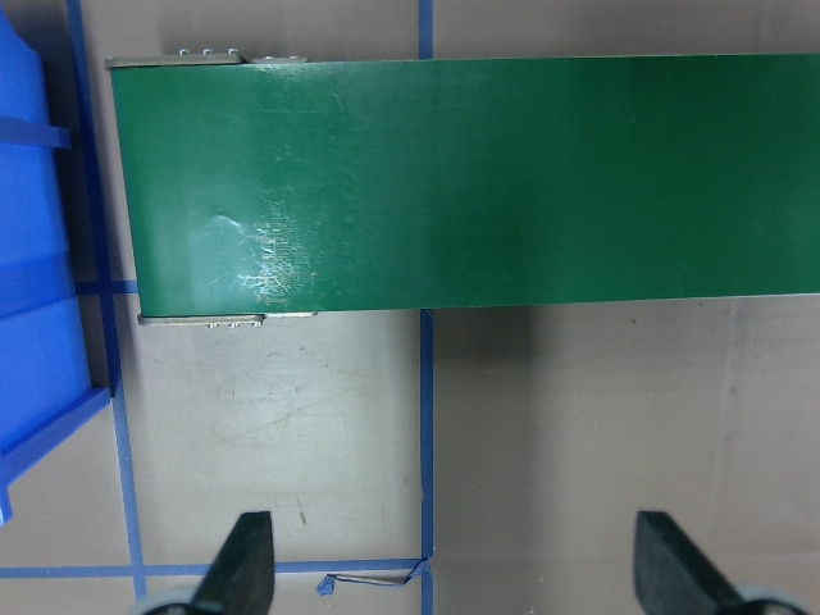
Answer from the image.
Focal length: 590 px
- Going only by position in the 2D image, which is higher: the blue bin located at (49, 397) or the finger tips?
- the blue bin located at (49, 397)
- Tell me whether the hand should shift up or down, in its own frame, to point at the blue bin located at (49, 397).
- down
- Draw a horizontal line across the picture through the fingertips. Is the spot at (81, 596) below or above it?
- below
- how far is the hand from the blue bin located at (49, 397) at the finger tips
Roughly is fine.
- 35 centimeters
